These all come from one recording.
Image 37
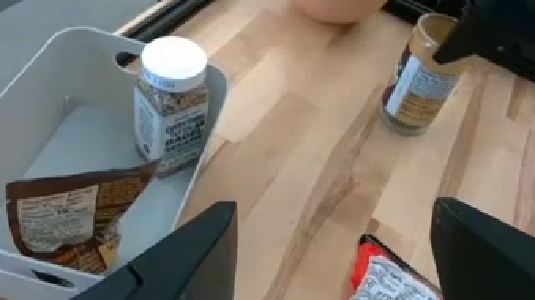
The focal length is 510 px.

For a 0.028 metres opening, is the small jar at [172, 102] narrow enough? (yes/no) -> no
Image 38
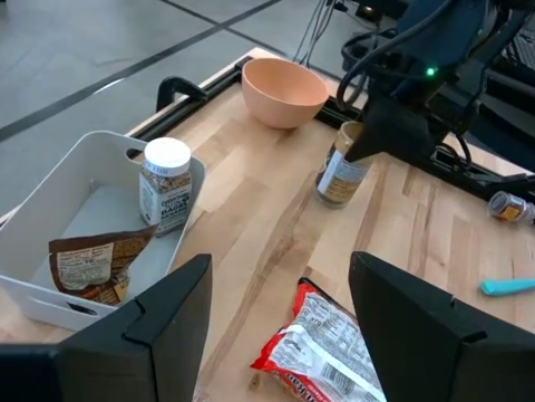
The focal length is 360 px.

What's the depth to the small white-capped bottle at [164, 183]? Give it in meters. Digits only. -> 0.35
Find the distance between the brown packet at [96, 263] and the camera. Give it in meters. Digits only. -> 0.28
